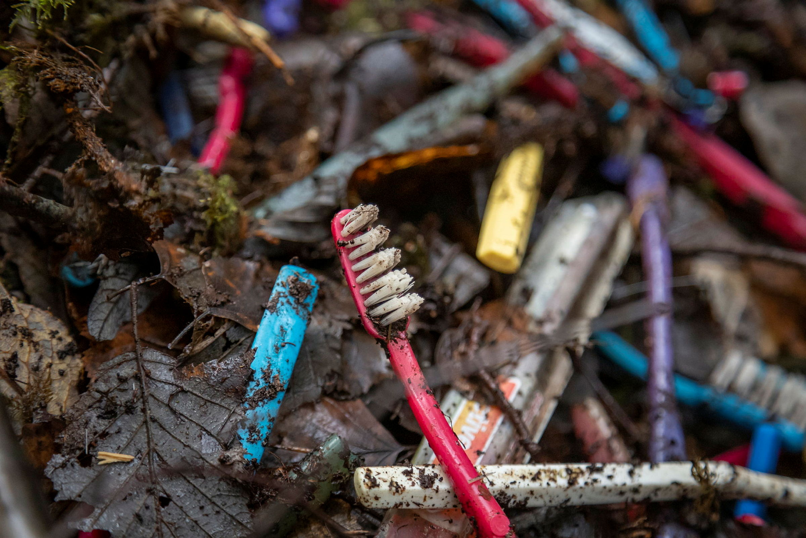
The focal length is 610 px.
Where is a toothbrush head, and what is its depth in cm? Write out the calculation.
Position in the image: (372, 272)
Edges: (348, 209), (397, 331)
Size in pixels = sqrt((397 - 348)^2 + (331 - 209)^2) = 131 px
Real size: about 2.8 cm
Distance from the camera = focal length * real size / size in pixels = 610 * 2.8 / 131 = 13.0 cm
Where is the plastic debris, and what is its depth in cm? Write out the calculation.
Position in the image: (276, 356)
Edges: (248, 460), (299, 267)
Size in pixels = sqrt((299 - 248)^2 + (460 - 267)^2) = 200 px
Real size: about 4.2 cm
Distance from the camera = focal length * real size / size in pixels = 610 * 4.2 / 200 = 12.8 cm
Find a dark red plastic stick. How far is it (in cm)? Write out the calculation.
Position in the image: (492, 55)
Edges: (409, 13), (579, 100)
Size in pixels = sqrt((579 - 409)^2 + (100 - 13)^2) = 191 px
Real size: about 6.5 cm
Distance from the camera = focal length * real size / size in pixels = 610 * 6.5 / 191 = 20.8 cm
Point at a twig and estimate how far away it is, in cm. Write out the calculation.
Position in the image: (396, 140)
Edges: (263, 230), (560, 34)
Size in pixels = sqrt((560 - 263)^2 + (230 - 34)^2) = 356 px
Real size: about 9.9 cm
Distance from the camera = focal length * real size / size in pixels = 610 * 9.9 / 356 = 17.0 cm
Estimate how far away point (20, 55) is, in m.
0.129
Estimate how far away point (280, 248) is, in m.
0.147
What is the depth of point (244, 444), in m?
0.119
